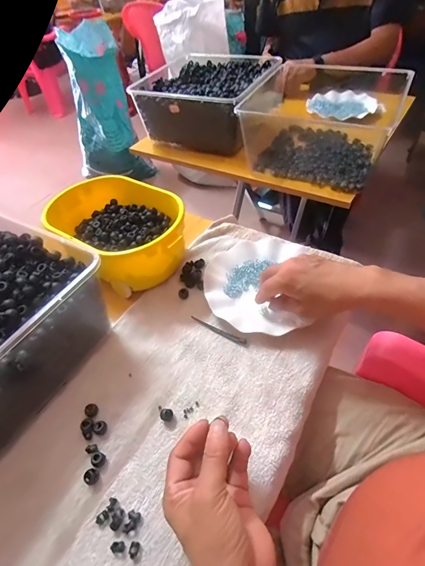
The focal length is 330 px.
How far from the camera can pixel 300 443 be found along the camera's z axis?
47.1 centimetres

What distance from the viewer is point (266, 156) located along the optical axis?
2.573 ft

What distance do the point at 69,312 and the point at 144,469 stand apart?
227mm

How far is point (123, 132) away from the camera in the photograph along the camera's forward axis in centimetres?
153.2

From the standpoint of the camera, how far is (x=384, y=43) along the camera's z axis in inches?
43.40

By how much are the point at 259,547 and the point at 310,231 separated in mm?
993

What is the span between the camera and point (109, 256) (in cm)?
45.2

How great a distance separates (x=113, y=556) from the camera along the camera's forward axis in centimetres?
31.6

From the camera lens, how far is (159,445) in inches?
15.02

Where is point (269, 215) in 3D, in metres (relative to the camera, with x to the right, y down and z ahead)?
(0.241, -0.287, 1.420)

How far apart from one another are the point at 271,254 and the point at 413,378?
0.265 metres

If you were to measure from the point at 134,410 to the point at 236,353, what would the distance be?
149 millimetres

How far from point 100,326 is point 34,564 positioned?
26.3 cm

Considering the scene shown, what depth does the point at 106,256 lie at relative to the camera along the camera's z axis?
45.3cm

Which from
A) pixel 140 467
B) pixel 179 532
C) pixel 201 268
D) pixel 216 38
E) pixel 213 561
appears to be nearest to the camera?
pixel 213 561

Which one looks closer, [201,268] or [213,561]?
[213,561]

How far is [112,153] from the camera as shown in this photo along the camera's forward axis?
1.587m

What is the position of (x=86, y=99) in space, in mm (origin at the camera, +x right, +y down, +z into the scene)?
(-531, -775, 1408)

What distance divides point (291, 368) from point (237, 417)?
9.3 centimetres

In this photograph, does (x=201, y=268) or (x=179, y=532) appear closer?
(x=179, y=532)

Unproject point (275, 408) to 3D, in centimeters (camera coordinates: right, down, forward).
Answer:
(7.5, 14.9, 39.7)

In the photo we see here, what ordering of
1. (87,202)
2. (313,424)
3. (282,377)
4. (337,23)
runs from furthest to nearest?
(337,23) > (87,202) > (313,424) > (282,377)

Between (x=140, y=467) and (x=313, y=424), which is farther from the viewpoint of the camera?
(x=313, y=424)
